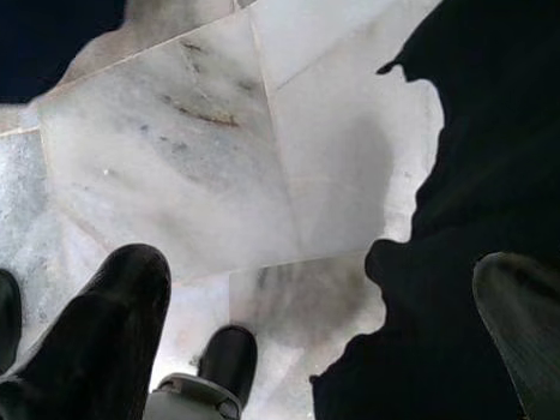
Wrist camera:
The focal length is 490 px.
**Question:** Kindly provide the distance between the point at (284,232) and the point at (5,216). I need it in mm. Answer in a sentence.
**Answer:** The Euclidean distance from the point at (284,232) to the point at (5,216) measures 383 millimetres.

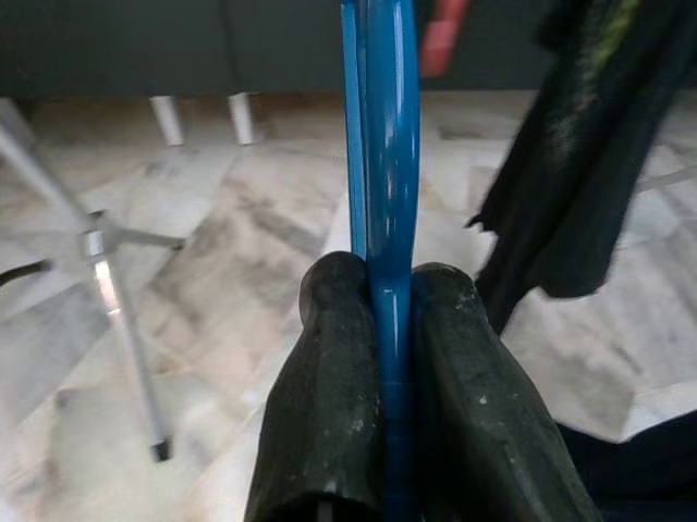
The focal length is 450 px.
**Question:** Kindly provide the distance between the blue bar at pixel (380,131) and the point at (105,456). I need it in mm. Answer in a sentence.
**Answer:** The Euclidean distance from the blue bar at pixel (380,131) to the point at (105,456) measures 867 millimetres.

